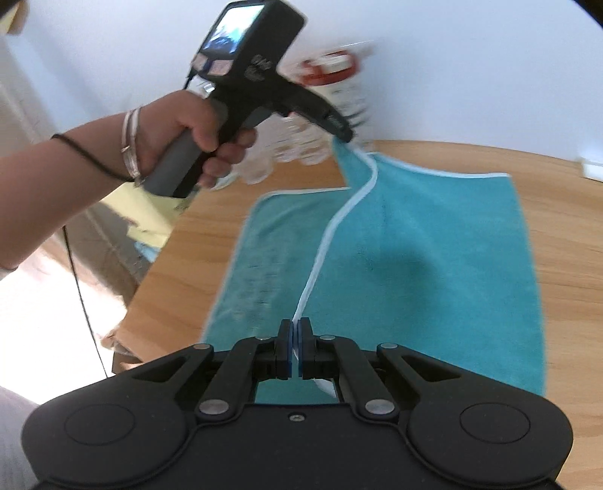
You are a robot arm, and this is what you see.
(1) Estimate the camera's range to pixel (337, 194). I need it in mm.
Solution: About 401 mm.
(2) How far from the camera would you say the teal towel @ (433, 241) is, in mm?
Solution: Estimated at 310 mm.
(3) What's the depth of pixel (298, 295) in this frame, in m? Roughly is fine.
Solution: I'd estimate 0.33 m.
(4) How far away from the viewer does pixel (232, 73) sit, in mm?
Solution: Roughly 178 mm.
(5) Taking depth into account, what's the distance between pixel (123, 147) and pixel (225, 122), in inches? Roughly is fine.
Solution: I get 4 in.
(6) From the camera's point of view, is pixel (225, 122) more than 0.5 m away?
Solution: no
